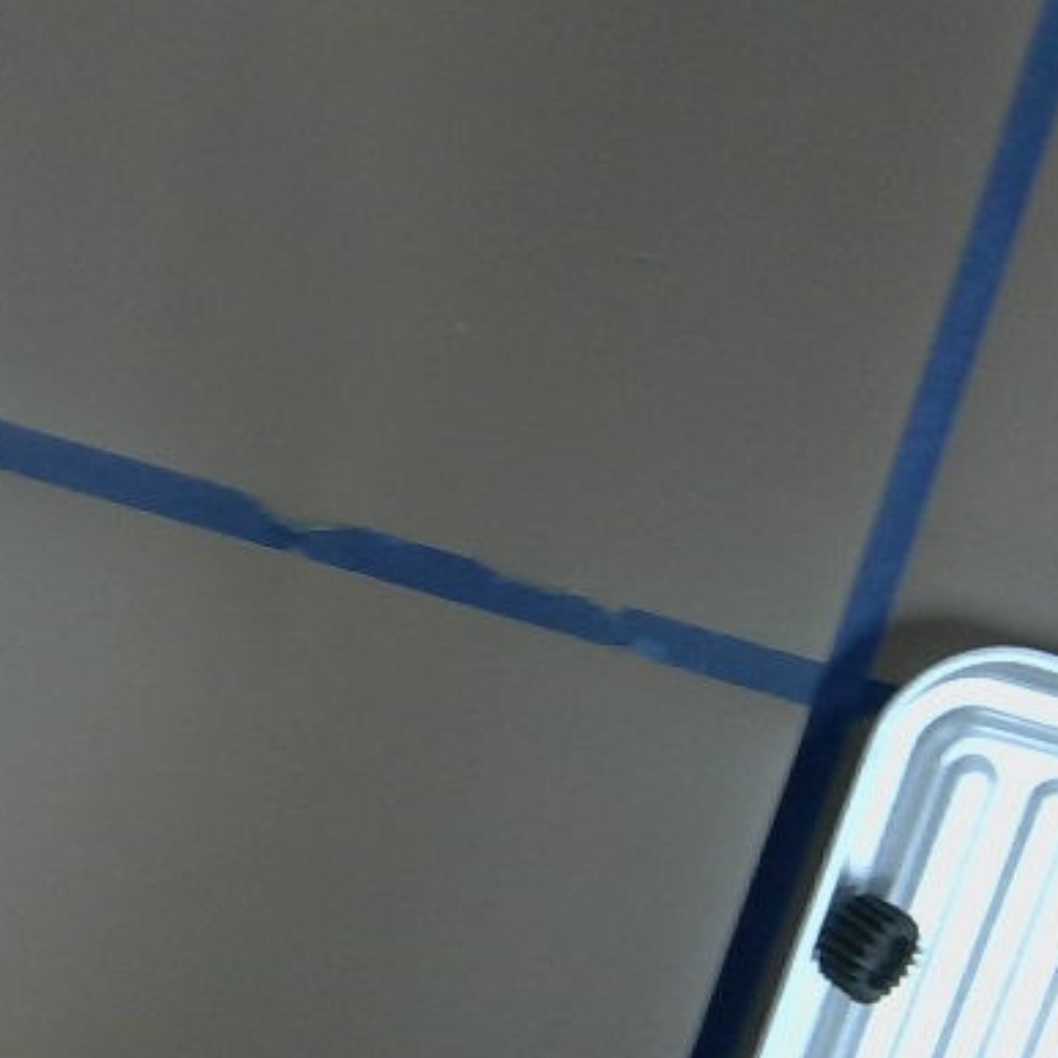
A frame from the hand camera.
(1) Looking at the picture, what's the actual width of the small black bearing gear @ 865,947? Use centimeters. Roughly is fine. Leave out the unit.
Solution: 2
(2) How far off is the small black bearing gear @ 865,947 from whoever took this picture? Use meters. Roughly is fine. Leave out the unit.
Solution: 0.27
